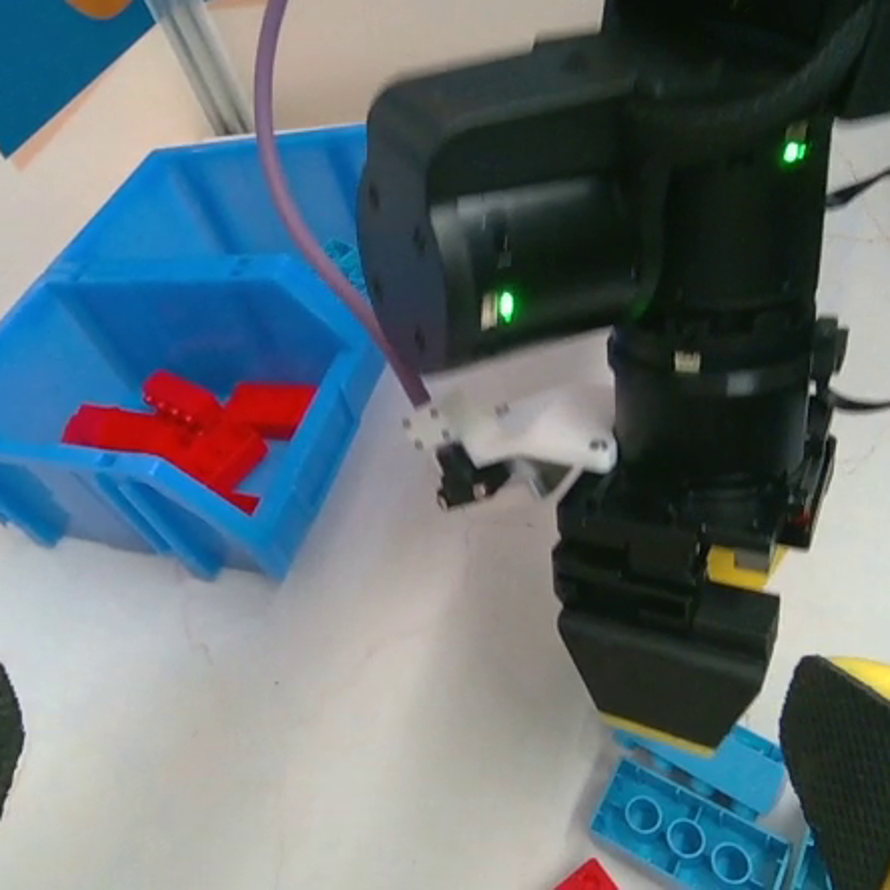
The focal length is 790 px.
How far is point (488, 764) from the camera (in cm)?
34.3
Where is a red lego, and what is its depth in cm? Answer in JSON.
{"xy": [273, 407], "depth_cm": 51.4}
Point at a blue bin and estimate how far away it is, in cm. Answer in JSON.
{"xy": [149, 293], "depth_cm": 50.6}
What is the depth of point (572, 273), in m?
0.182
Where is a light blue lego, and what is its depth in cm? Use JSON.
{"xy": [652, 818], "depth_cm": 29.6}
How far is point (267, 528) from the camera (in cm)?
40.0
